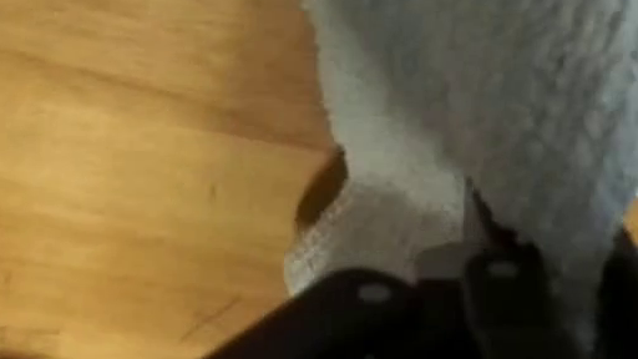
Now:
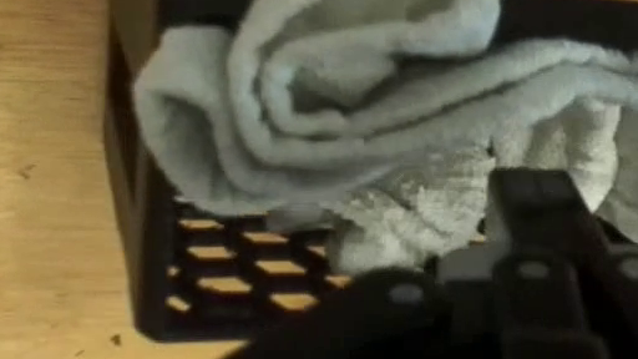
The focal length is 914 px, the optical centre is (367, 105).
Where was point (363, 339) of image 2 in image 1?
on the gripper
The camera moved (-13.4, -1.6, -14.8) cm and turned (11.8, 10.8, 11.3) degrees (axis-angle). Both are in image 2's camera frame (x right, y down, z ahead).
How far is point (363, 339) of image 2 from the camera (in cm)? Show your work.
Match in image 1: it moves with the camera, so can't triangulate
Depth ≈ 11.0 cm
